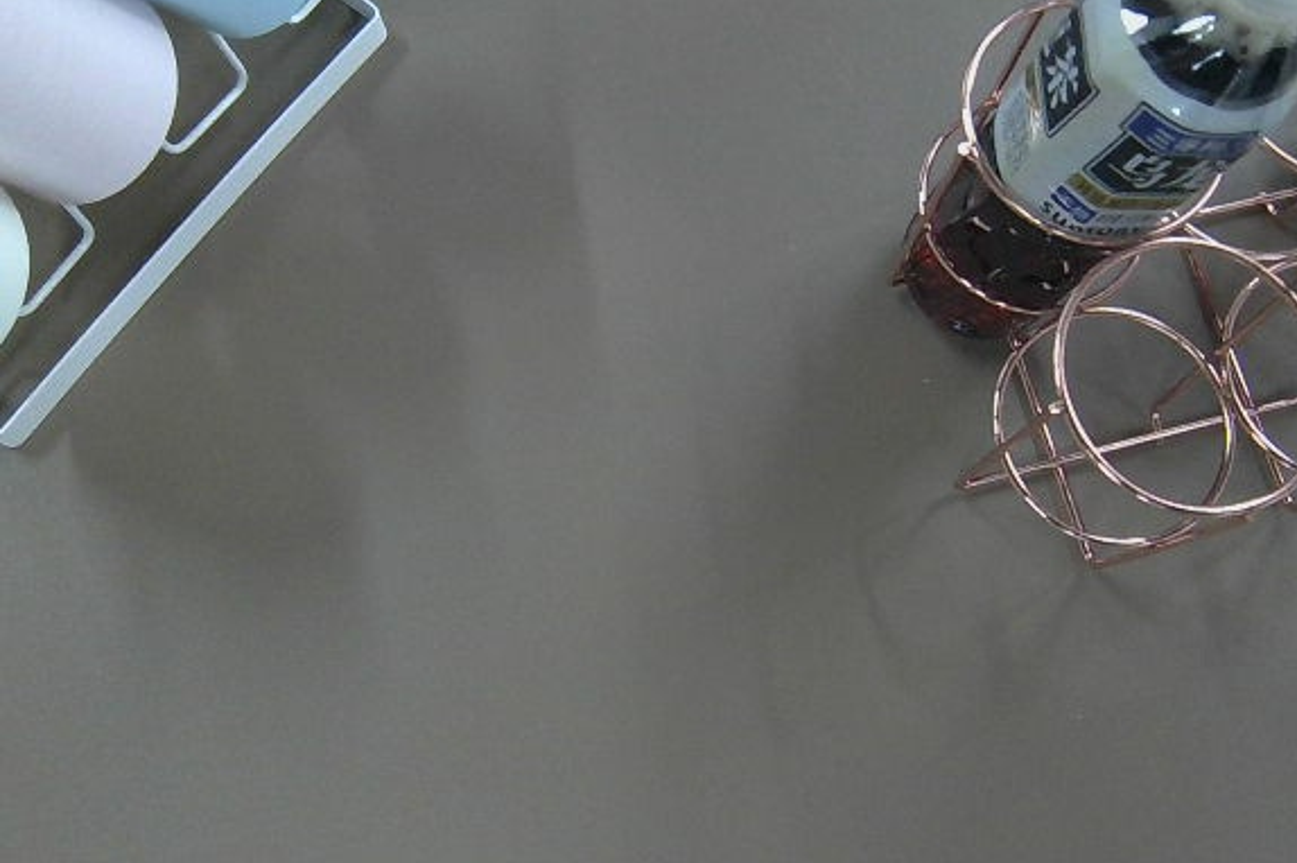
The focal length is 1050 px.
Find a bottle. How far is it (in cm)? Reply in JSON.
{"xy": [1178, 57], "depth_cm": 25.5}
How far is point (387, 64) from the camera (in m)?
0.44
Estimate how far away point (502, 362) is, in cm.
41.8
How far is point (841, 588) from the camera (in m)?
0.41
